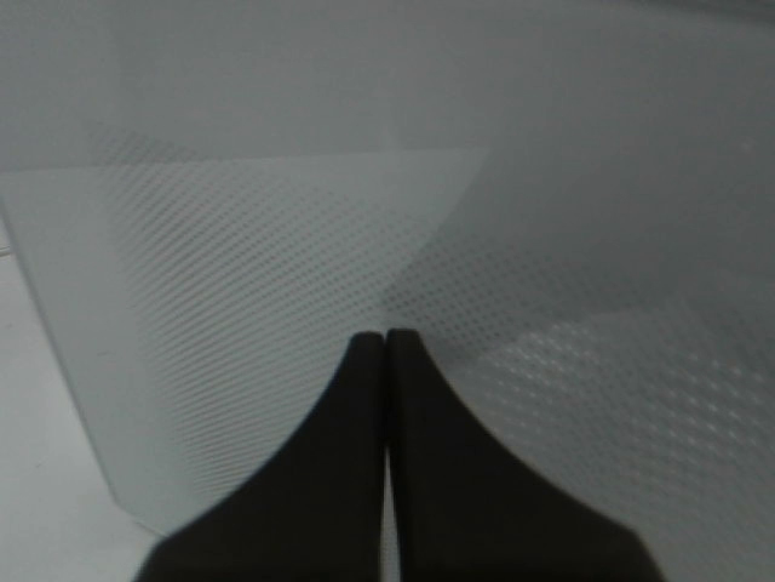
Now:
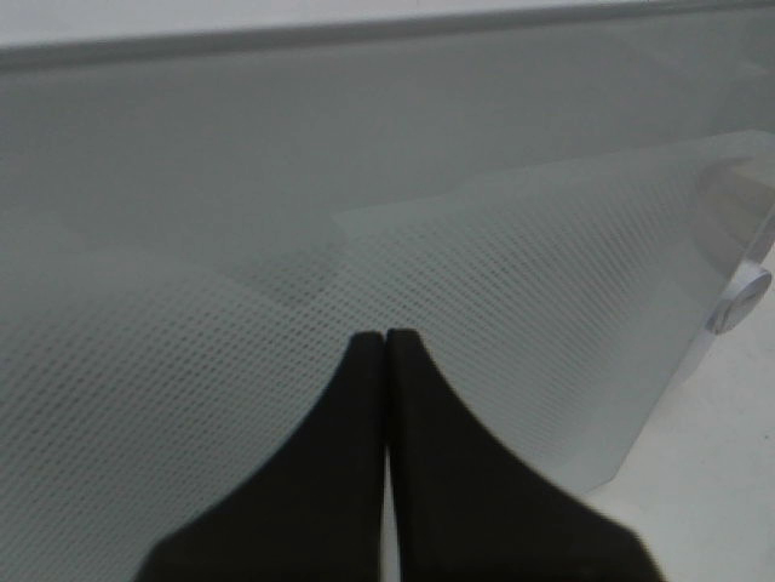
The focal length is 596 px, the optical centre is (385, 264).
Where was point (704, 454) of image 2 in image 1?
out of view
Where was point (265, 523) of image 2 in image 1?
on the gripper
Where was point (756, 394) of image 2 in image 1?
out of view
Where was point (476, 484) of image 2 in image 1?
on the gripper
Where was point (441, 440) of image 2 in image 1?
on the gripper
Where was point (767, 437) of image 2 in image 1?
out of view
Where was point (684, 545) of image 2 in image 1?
out of view
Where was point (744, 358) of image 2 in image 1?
out of view
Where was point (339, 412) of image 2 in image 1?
on the gripper
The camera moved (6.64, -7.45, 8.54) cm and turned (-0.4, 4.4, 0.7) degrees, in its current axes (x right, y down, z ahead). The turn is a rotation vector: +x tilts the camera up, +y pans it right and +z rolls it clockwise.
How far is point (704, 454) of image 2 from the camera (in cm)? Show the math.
Same point in image 1: out of view, so can't triangulate
Depth by eye: about 32.3 cm
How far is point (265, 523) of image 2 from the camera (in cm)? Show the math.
Same point in image 1: it moves with the camera, so can't triangulate
Depth by eye: about 6.2 cm
